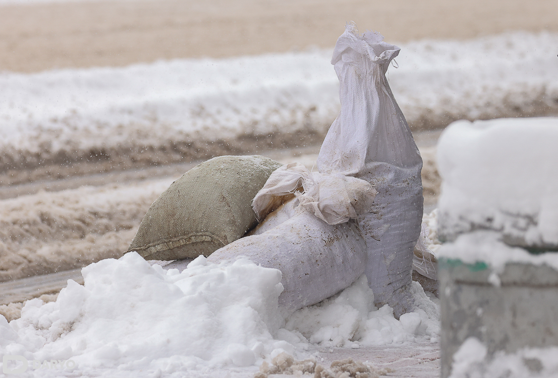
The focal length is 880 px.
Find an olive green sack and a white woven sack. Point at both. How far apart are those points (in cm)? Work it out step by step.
Olive green sack: at (203, 208), depth ≈ 266.1 cm
White woven sack: at (377, 163), depth ≈ 250.3 cm
Offset in the image plane ≈ 52.3 cm
Depth offset = 266.1 - 250.3 = 15.8 cm
Straight-line distance = sqrt(offset in the image plane^2 + depth offset^2) = sqrt(52.3^2 + 15.8^2) = 54.6 cm
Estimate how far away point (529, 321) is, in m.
1.672
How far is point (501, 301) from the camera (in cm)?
167.6
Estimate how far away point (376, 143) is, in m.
2.516
